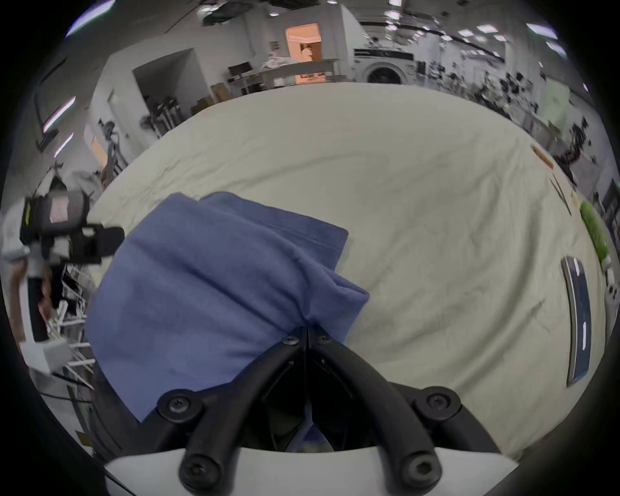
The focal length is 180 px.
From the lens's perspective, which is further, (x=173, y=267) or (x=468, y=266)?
(x=173, y=267)

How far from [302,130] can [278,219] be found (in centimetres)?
17.5

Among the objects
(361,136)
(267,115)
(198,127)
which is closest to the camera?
(361,136)

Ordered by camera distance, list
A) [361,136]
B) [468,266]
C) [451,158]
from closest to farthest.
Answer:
[468,266] < [451,158] < [361,136]

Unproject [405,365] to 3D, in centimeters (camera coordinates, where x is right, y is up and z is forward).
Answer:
(5.8, -7.1, 8.8)

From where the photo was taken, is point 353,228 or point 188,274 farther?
point 188,274

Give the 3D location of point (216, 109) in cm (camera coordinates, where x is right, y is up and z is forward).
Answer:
(-50.8, 75.4, 72.2)

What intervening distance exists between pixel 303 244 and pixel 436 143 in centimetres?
23.8

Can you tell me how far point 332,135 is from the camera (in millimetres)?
233

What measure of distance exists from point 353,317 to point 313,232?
0.095m

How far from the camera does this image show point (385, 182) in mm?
160

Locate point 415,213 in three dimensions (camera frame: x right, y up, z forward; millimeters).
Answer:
(87, 29, 134)

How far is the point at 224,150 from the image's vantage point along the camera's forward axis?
10.80 inches

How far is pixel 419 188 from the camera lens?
0.149 m

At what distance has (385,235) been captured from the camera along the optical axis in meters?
0.129

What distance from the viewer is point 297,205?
160mm

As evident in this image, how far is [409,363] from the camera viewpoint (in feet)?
0.287

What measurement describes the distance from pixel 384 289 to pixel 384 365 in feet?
0.160

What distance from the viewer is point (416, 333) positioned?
0.094 m

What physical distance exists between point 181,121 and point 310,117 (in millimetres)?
5255

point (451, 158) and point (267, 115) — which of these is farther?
point (267, 115)

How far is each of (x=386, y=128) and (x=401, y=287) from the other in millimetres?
254

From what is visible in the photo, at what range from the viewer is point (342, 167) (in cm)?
18.2
